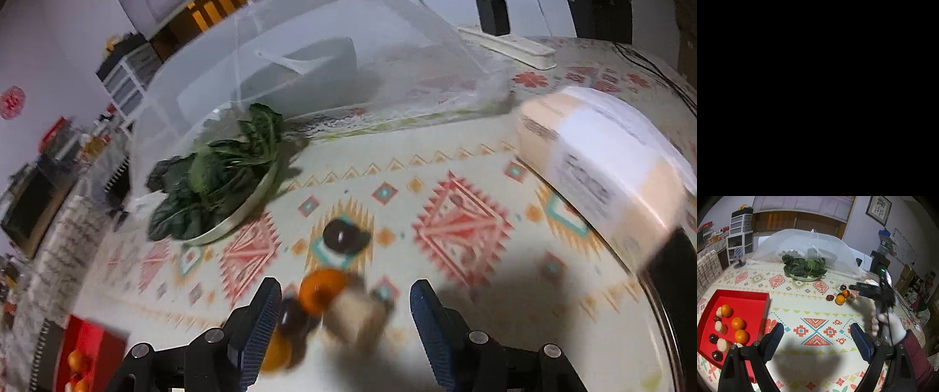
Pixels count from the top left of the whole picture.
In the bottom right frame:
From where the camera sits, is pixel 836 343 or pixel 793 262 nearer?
pixel 836 343

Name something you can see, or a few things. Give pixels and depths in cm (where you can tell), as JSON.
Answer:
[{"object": "mesh food cover", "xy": [809, 245]}, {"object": "red tray", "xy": [747, 301], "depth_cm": 23.0}, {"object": "chair", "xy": [706, 268]}]

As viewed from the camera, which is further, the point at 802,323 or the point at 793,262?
the point at 793,262

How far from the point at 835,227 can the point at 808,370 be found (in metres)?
1.698

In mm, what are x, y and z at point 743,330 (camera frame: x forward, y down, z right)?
(150, 73, -167)

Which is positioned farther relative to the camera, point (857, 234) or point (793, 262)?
point (857, 234)

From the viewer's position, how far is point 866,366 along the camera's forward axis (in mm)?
176

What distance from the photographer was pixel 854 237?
1.201 meters

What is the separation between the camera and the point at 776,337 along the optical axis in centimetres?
8.8

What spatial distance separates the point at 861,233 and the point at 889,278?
58.94 inches

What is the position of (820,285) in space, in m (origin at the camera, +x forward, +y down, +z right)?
(0.393, -0.057, 0.013)

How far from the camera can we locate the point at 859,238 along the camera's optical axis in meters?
1.208

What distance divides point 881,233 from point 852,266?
56.32 inches

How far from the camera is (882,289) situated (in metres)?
0.197

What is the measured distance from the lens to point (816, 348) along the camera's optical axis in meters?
0.197

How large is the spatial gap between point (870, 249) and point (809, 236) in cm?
146.4

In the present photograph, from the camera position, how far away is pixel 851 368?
16.9 centimetres

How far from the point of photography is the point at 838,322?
0.270 m
